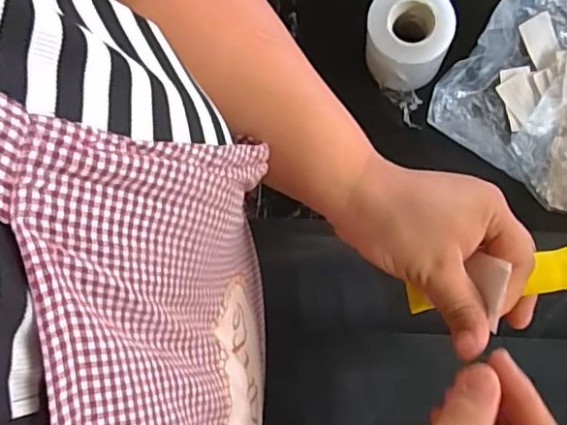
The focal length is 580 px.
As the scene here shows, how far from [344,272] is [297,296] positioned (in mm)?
41

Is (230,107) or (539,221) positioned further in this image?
(539,221)

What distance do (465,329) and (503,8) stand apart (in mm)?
256

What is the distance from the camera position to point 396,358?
16.47 inches

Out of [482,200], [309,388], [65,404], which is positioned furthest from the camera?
[309,388]

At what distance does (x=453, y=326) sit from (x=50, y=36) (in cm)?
23.1

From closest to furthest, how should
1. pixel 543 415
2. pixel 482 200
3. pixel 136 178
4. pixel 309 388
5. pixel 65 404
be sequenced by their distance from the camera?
pixel 65 404
pixel 136 178
pixel 543 415
pixel 482 200
pixel 309 388

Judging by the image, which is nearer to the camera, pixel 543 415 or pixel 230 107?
pixel 543 415

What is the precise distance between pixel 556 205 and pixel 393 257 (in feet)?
0.64

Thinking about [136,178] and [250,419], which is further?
[250,419]

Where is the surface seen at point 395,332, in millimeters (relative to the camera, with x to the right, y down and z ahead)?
(84, 90, 427)

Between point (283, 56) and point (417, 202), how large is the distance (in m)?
0.11

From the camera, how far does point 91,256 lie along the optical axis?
0.21 metres

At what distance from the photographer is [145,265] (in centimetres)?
22.9

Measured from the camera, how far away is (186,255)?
0.25 m

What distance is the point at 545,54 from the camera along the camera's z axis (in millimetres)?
450

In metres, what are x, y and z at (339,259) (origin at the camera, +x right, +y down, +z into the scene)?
(0.044, 0.037, 0.449)

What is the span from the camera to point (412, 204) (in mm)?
311

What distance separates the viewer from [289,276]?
1.475ft

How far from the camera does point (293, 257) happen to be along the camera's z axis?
1.483 ft

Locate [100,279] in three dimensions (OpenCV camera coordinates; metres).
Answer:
(-0.063, 0.023, 0.211)

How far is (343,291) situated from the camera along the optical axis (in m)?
0.44

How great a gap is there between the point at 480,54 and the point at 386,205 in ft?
0.62
